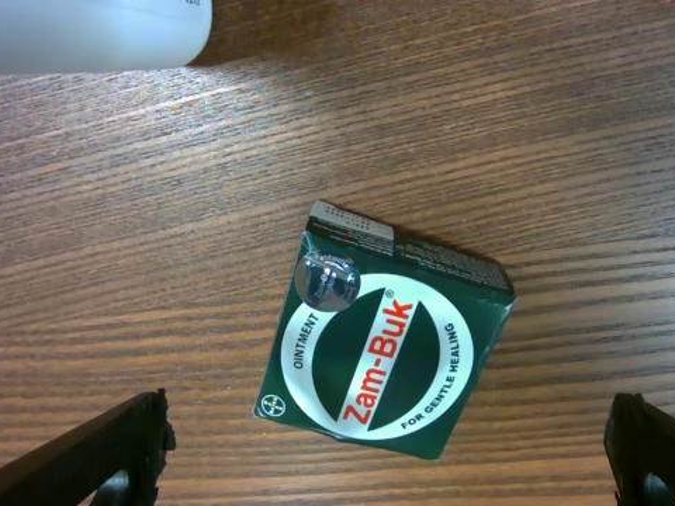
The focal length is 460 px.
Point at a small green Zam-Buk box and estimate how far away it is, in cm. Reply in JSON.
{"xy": [397, 308], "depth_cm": 12.3}
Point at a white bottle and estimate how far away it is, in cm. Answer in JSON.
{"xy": [3, 35], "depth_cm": 5.7}
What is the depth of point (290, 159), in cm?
13.4
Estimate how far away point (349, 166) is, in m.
0.135
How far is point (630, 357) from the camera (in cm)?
16.1
